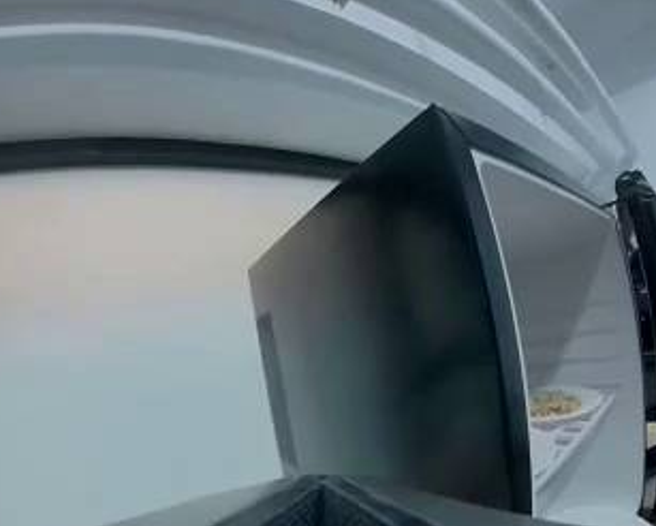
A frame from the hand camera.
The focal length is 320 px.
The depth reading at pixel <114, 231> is 81.0 cm.
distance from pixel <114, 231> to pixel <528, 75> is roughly 164.6 cm
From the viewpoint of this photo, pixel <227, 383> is 82.5 cm away.
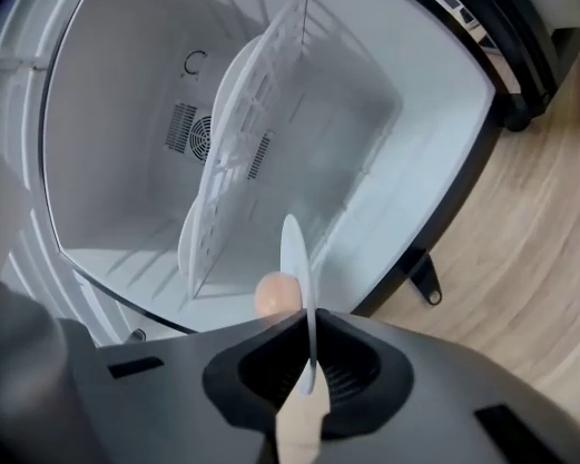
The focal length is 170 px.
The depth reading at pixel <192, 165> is 29.6 cm.
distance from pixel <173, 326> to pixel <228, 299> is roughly 8.7 cm
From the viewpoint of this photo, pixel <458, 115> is 8.4 cm away.
